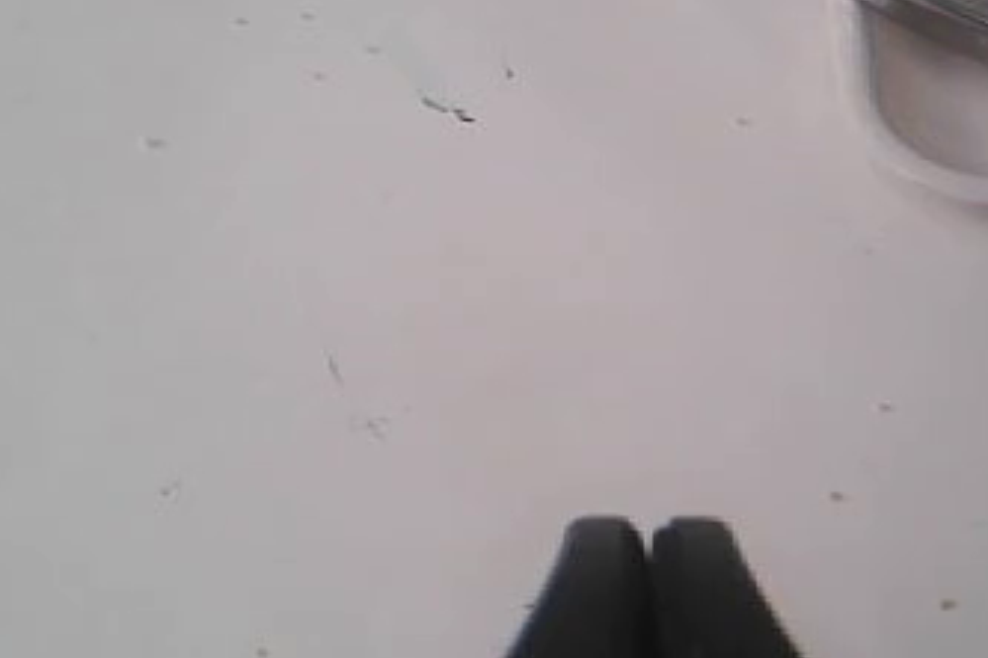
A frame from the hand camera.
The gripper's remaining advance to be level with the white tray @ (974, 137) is 19.3 cm.
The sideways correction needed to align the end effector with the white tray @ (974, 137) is 7.2 cm right.
